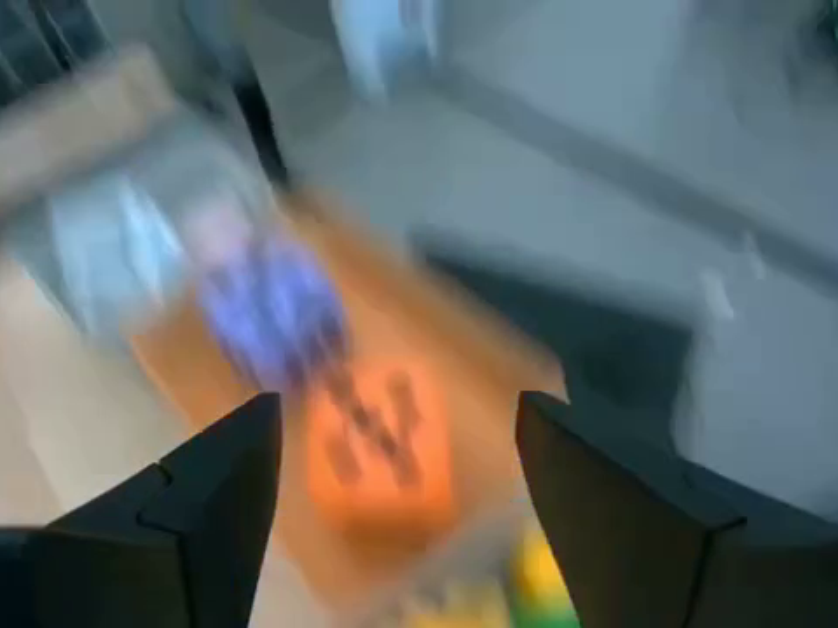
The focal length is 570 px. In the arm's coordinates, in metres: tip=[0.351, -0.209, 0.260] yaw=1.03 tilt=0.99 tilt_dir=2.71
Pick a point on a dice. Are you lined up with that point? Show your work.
Dice: at (377, 438)
Going straight down, the gripper lands at: (432, 594)
Offset right in the picture ≈ -0.022 m
Offset up in the picture ≈ 0.074 m
Picture right, in the arm's axes = (cos(yaw), sin(yaw)) = (cos(1.03), sin(1.03)) = (0.515, 0.857)
Picture up, in the arm's axes = (-sin(yaw), cos(yaw)) = (-0.857, 0.515)
Move = offset right · picture right + offset up · picture up = -0.022 · (0.515, 0.857) + 0.074 · (-0.857, 0.515) = (-0.075, 0.019) m
Target = tip + move = (0.351, -0.209) + (-0.075, 0.019) = (0.276, -0.190) m
Length of the move = √((-0.075)² + 0.019²) = 0.077 m
Lined up (within 0.02 m)? 0.077 ≥ 0.02, so no
